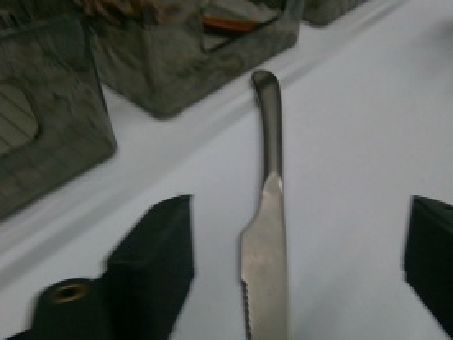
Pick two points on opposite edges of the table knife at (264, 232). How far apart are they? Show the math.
True span ≈ 2.0 cm
Edge pixels: (242, 233), (285, 232)
Span in the image = √((285 − 242)² + (233 − 232)²) = 43 px
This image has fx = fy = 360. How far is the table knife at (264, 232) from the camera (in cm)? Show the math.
Distance = focal length × true span ÷ span in the image = 360 × 2.0 ÷ 43 = 16.7 cm
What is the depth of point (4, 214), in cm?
16.0
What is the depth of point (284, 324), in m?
0.144
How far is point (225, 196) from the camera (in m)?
0.186
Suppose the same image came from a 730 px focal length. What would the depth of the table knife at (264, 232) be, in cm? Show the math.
Distance = focal length × true span ÷ span in the image = 730 × 2.0 ÷ 43 = 34.0 cm
